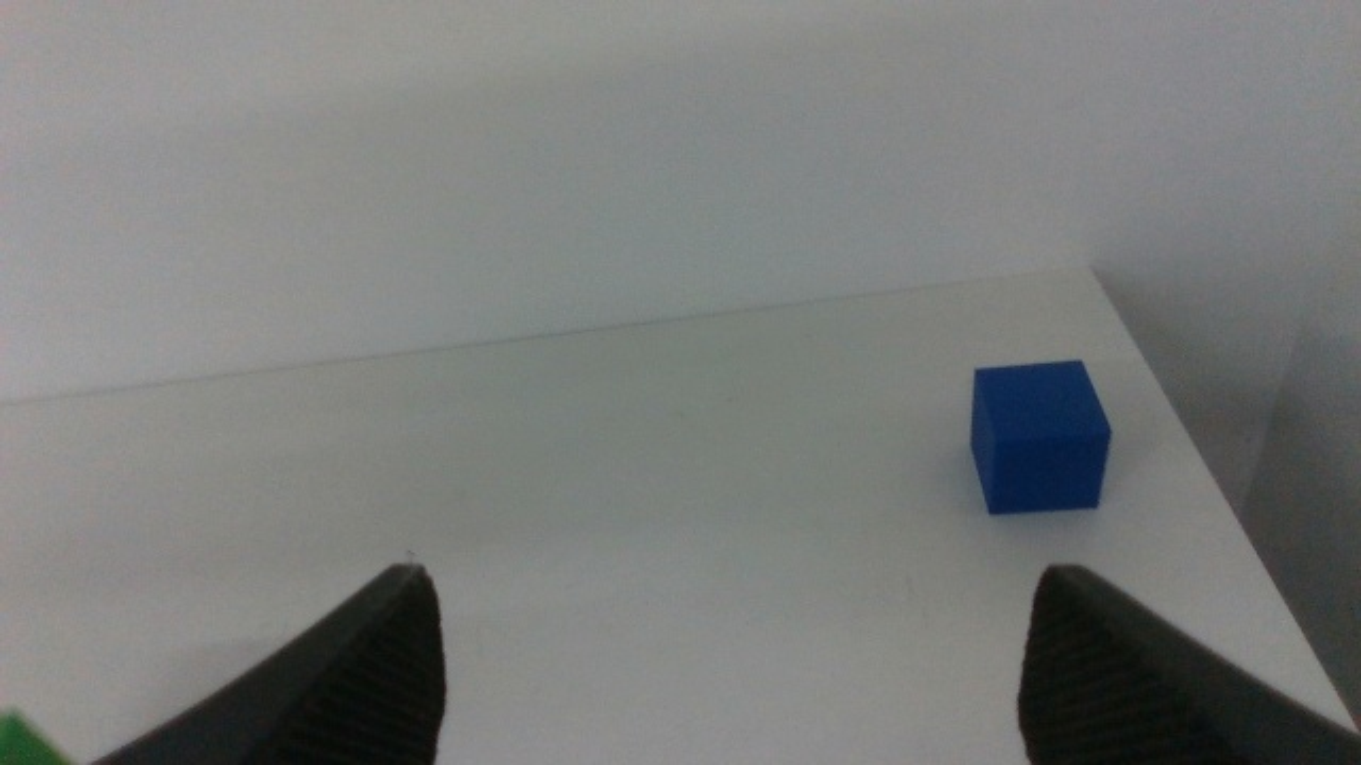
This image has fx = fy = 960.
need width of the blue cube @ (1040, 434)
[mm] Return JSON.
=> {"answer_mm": 66}
